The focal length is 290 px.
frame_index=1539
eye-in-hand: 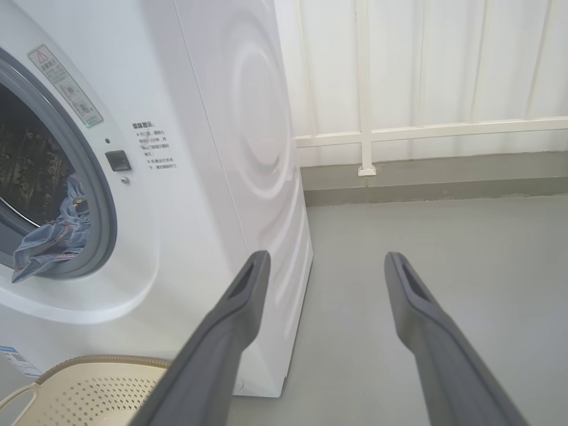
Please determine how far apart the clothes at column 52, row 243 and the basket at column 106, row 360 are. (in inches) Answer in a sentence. The straight-line distance between the clothes at column 52, row 243 and the basket at column 106, row 360 is 8.8 in.
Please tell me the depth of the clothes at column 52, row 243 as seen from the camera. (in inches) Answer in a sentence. The clothes at column 52, row 243 lies at roughly 18.1 in from the camera.
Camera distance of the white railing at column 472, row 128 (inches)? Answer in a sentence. The white railing at column 472, row 128 is at a depth of 42.0 in.
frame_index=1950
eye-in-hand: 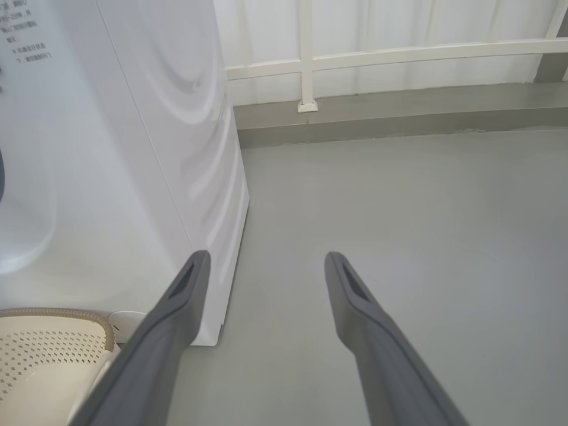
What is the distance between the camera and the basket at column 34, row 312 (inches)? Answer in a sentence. Looking through the camera, the basket at column 34, row 312 is about 16.1 in away.
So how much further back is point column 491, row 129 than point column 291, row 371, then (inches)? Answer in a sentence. Subtracting the depth of point column 291, row 371 from that of point column 491, row 129 gives 23.7 in.
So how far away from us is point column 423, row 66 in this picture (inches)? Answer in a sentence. The camera sees point column 423, row 66 at a depth of 45.8 in.
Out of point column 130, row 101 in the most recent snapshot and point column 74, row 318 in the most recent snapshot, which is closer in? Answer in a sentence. For point column 130, row 101 in the most recent snapshot versus point column 74, row 318 in the most recent snapshot, closer to the camera is point column 130, row 101 in the most recent snapshot.
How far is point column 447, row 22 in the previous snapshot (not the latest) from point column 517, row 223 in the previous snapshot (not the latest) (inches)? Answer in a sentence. In the real scene, point column 447, row 22 in the previous snapshot (not the latest) and point column 517, row 223 in the previous snapshot (not the latest) are separated by 28.5 in, point to point.
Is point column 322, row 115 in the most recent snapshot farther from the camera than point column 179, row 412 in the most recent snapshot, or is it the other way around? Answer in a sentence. Of point column 322, row 115 in the most recent snapshot and point column 179, row 412 in the most recent snapshot, the camera is farther from point column 322, row 115 in the most recent snapshot.
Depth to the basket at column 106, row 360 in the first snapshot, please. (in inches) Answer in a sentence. Seen from the camera, the basket at column 106, row 360 in the first snapshot lies at a depth of 20.5 in.
